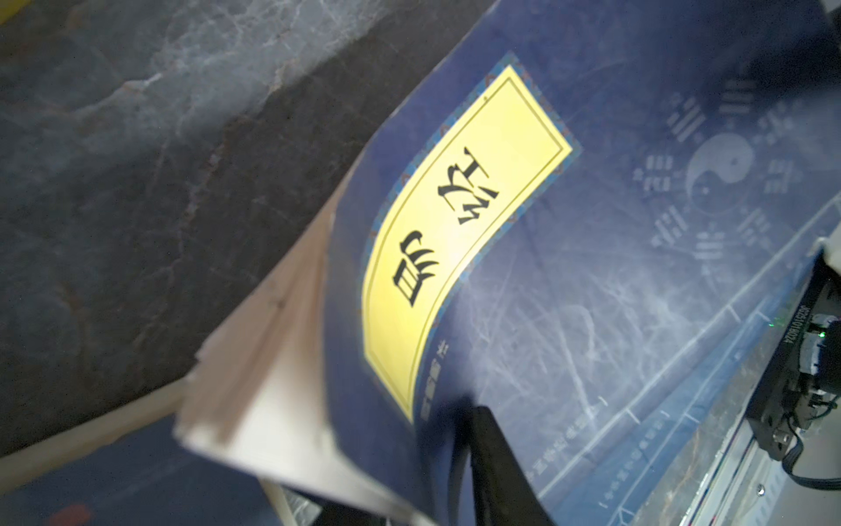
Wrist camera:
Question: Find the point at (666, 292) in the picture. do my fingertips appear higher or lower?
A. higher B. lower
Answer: B. lower

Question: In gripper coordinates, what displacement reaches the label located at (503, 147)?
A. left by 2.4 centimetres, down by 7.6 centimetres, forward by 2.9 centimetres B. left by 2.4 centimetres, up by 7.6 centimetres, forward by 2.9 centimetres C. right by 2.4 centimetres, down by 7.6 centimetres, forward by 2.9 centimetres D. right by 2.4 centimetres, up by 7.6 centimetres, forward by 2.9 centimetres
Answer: D. right by 2.4 centimetres, up by 7.6 centimetres, forward by 2.9 centimetres

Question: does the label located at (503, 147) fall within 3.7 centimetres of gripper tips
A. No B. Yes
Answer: A. No

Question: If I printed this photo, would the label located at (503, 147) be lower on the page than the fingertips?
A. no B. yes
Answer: A. no

